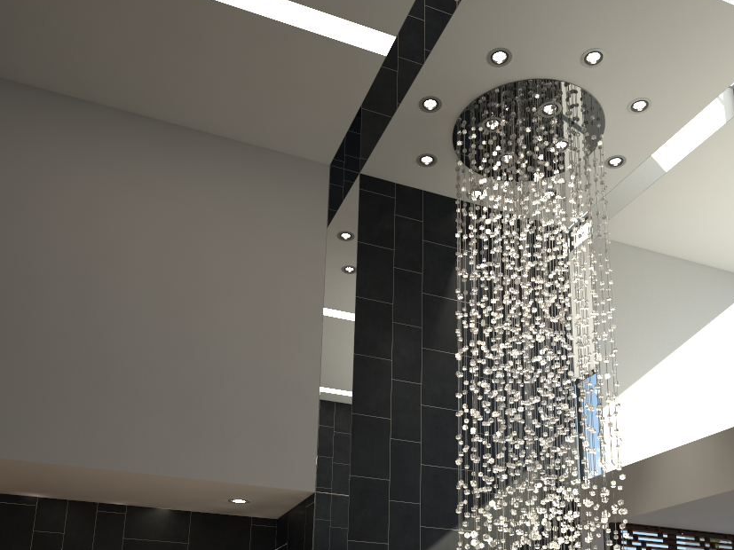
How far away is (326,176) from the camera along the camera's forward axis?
7581 mm

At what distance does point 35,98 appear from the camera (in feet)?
22.5

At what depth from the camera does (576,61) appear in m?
6.46

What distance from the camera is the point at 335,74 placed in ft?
21.9

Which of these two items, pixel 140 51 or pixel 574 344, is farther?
pixel 574 344

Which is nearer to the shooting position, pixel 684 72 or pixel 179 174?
pixel 684 72

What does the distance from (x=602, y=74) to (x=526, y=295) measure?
5.83 ft

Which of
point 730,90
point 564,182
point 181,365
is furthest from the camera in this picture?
point 564,182

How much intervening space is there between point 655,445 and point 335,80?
4.60m

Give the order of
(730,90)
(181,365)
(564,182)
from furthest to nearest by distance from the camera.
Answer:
(564,182), (730,90), (181,365)

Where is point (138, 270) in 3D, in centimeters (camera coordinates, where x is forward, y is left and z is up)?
(648, 186, 2)

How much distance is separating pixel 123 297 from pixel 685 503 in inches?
194

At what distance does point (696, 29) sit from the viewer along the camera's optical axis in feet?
20.2

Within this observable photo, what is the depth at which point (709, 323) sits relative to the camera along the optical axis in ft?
28.2

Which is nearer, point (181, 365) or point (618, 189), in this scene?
point (181, 365)

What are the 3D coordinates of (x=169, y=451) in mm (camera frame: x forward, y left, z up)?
(5866, 1544, -1353)

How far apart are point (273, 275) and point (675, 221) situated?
4.26 metres

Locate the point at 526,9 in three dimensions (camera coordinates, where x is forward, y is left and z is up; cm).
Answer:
(606, -114, 182)

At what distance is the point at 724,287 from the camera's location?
8.93 meters

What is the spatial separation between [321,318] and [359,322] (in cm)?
35

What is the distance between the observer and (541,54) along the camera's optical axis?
6.41m

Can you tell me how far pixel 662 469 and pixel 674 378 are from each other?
182 centimetres

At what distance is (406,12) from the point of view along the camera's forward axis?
241 inches
